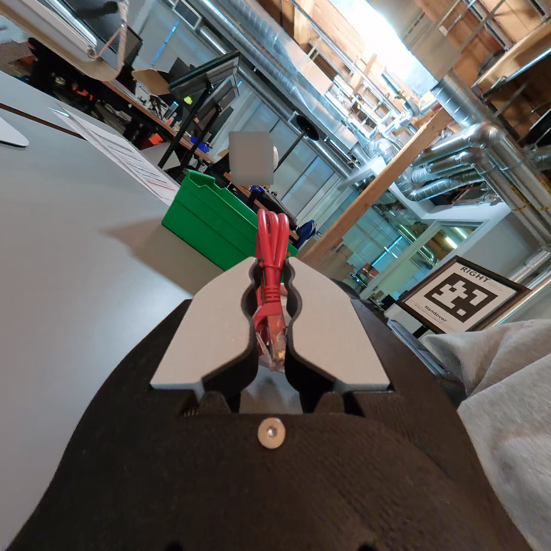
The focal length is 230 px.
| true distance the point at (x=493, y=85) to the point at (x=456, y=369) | 3.2m. |
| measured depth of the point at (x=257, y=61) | 4.7m. |
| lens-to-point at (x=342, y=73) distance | 4.1m. |
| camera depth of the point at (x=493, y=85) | 2.2m. |
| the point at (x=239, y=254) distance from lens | 0.4m. |
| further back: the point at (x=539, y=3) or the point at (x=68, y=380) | The point at (x=539, y=3). |
